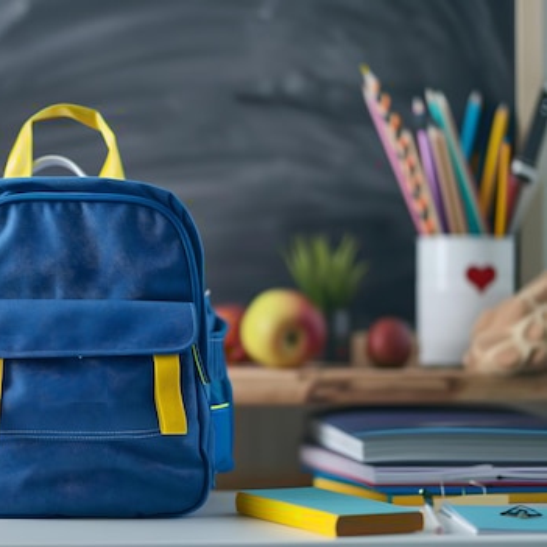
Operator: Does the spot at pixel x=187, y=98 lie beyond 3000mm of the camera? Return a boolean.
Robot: False
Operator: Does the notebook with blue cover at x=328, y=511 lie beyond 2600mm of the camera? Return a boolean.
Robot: False
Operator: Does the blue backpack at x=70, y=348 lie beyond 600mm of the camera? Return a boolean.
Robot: True
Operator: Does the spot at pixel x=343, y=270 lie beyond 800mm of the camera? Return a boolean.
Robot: True
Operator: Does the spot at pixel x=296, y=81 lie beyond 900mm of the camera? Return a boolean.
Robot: True
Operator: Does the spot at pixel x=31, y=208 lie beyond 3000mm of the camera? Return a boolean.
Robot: False
